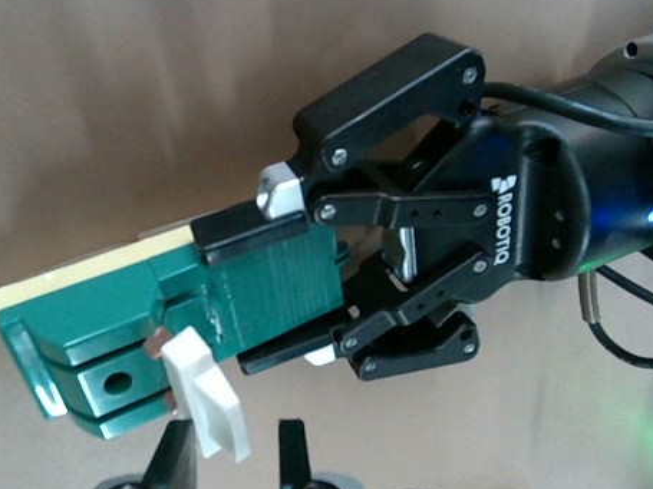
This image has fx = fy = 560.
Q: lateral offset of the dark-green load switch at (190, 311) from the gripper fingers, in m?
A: The side offset from the fingertips to the dark-green load switch at (190, 311) works out to 0.017 meters to the left.
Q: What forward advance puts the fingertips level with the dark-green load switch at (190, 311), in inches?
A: Along where the gripper points, the separation between its tips and the dark-green load switch at (190, 311) is 1.2 inches.
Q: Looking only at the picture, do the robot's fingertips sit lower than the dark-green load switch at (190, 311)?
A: Yes.
